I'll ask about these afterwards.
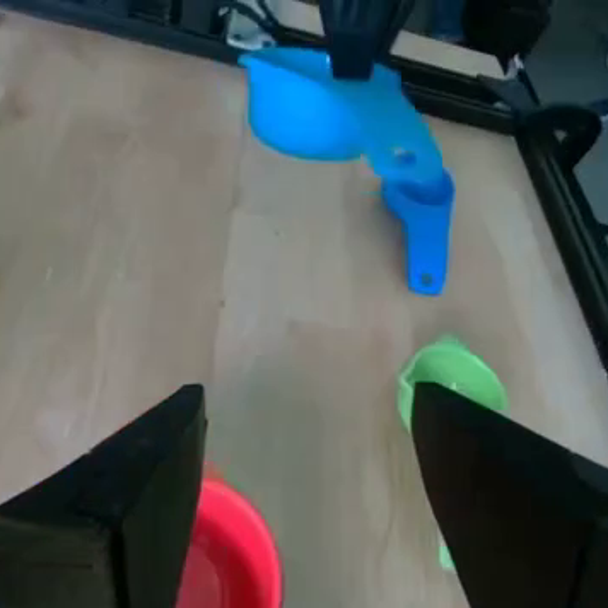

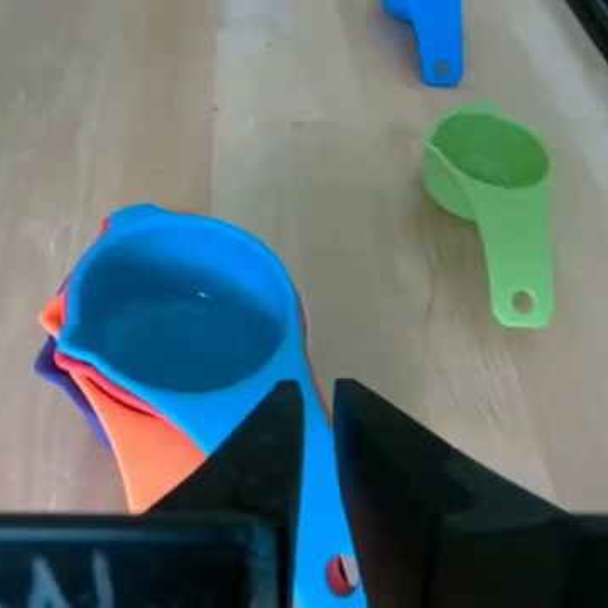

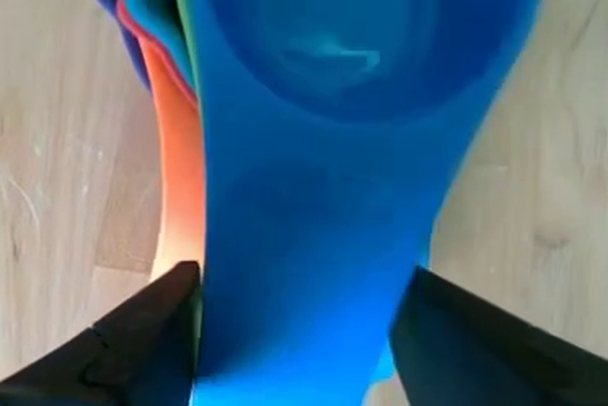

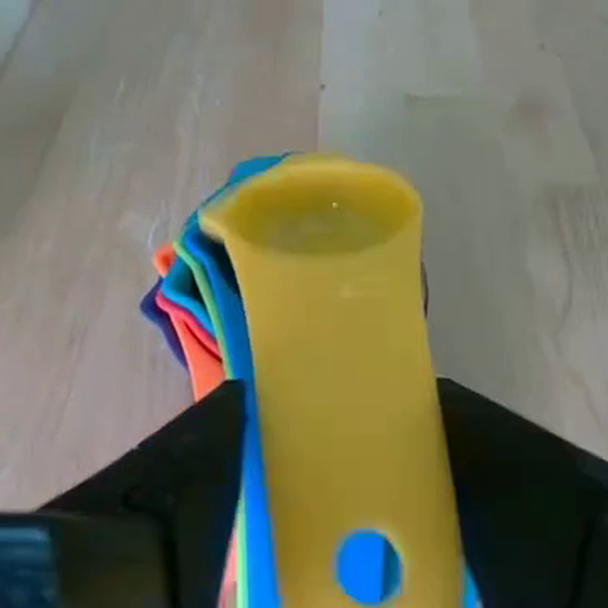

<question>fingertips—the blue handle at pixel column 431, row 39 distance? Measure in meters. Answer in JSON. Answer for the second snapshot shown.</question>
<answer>{"result_m": 0.349}</answer>
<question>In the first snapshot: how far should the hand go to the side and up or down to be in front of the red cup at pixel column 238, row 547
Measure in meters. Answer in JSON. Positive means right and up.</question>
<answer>{"right_m": -0.018, "up_m": -0.122}</answer>
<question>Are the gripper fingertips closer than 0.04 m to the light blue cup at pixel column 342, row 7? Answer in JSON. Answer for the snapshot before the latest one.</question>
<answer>{"result": false}</answer>
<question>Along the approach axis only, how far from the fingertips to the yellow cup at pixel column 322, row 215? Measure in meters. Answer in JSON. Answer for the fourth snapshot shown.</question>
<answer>{"result_m": 0.020}</answer>
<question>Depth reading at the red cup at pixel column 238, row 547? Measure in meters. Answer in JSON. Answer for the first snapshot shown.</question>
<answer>{"result_m": 0.235}</answer>
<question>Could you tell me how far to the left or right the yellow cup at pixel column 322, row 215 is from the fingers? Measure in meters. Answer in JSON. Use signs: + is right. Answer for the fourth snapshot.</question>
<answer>{"right_m": -0.002}</answer>
